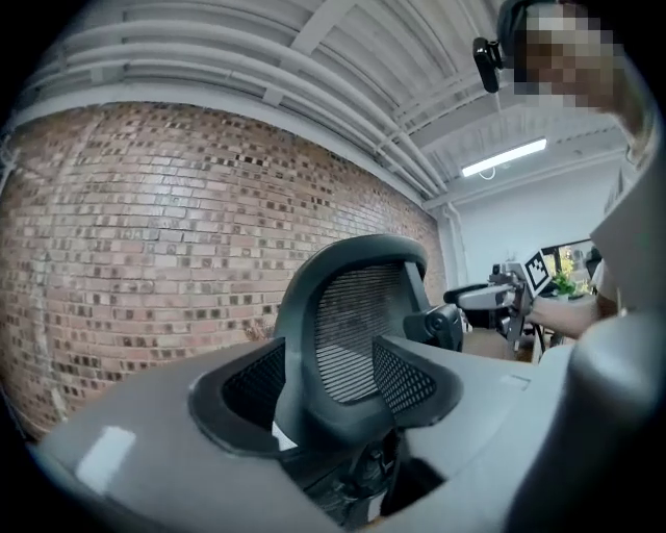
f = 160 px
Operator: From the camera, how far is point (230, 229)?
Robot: It's roughly 73 centimetres from the lens.
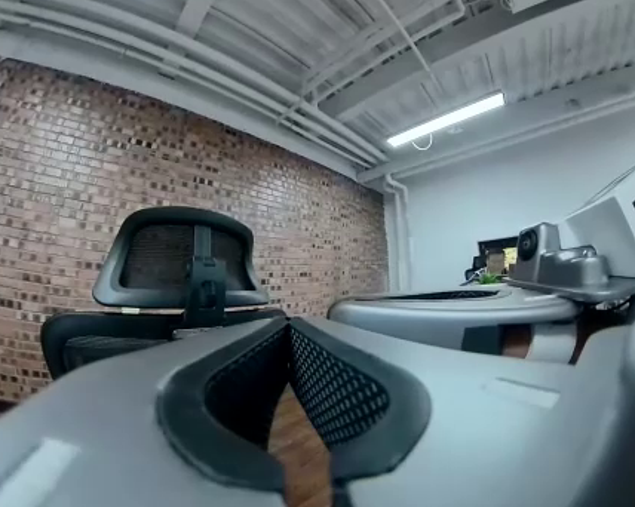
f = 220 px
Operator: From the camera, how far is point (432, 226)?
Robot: It's roughly 312 centimetres from the lens.
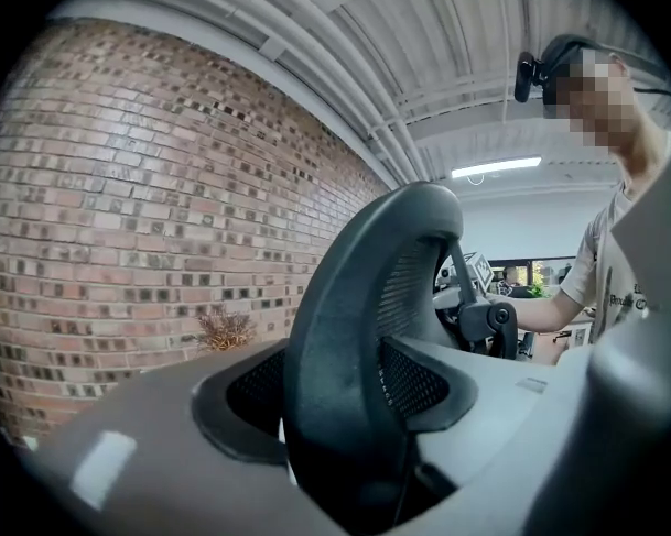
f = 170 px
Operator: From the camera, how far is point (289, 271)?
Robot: It's roughly 90 centimetres from the lens.
